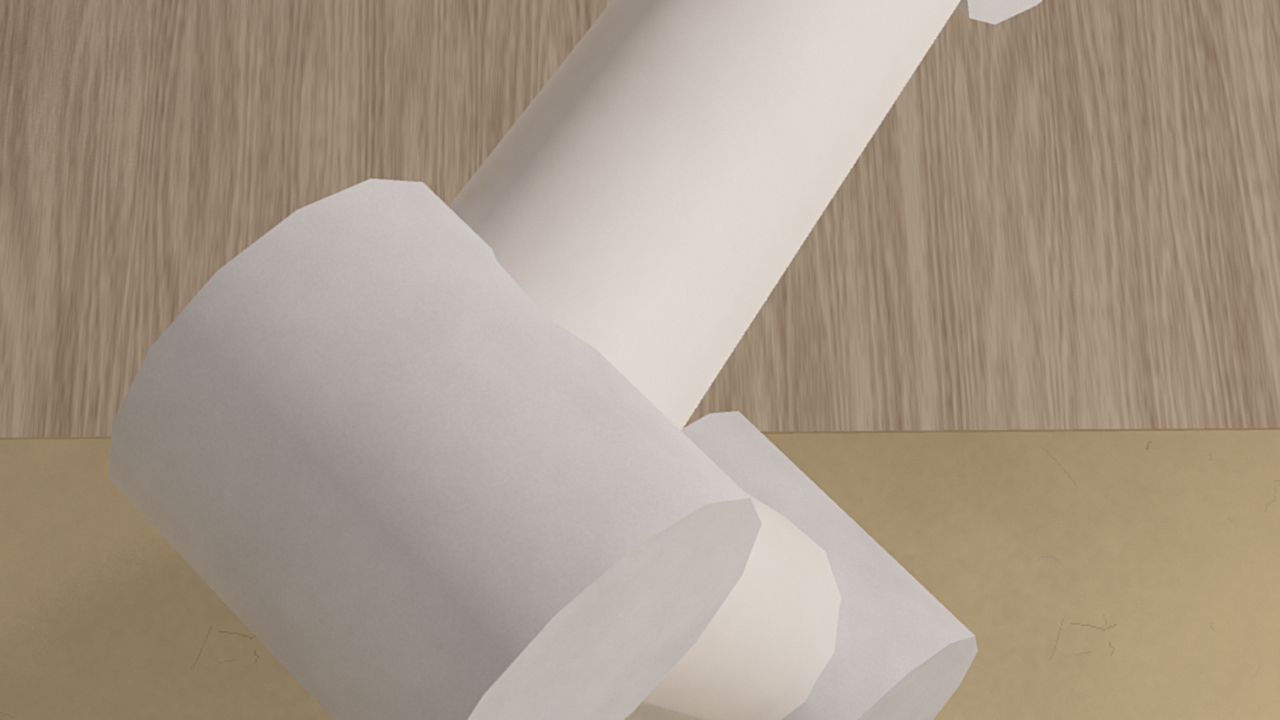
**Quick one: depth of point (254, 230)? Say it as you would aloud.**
One hundred ninety-one centimetres.

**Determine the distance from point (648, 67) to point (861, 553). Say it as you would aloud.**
Twenty-six centimetres.

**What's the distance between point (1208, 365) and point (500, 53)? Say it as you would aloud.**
Fifty-three centimetres.

